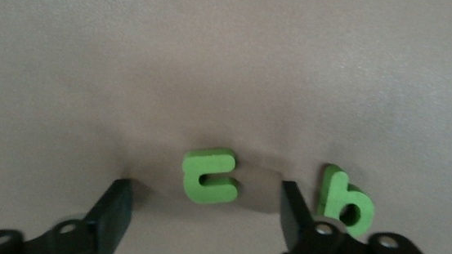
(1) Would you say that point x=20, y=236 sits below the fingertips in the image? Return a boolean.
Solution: true
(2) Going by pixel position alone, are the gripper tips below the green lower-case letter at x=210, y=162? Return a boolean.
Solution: true
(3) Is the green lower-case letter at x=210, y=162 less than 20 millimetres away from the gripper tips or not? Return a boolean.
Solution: false
